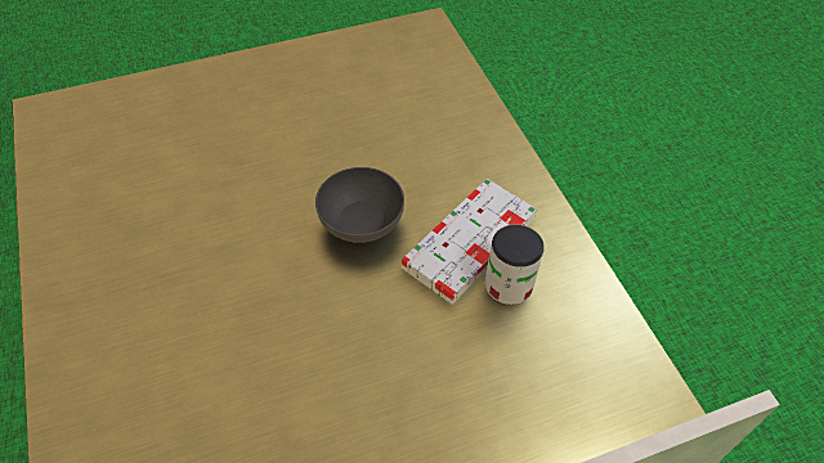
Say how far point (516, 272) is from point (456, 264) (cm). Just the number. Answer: 11.7
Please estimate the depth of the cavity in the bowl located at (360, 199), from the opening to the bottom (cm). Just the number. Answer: 4.8
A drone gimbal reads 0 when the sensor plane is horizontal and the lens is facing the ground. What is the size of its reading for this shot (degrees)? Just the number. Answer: 37
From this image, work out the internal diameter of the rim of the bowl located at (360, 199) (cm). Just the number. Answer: 13.5
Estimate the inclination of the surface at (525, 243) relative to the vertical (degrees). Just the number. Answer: 90
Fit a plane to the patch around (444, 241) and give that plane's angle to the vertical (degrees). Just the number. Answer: 90
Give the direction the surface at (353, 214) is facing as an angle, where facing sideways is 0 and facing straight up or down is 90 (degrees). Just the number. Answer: 90
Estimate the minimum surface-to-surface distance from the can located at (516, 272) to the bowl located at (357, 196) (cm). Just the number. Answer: 15.6
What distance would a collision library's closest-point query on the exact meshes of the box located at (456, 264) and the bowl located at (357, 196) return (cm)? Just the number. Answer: 4.5
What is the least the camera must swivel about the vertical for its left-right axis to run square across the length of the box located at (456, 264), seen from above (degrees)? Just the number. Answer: 39
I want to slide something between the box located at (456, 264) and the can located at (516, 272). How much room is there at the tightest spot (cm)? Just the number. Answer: 0.7
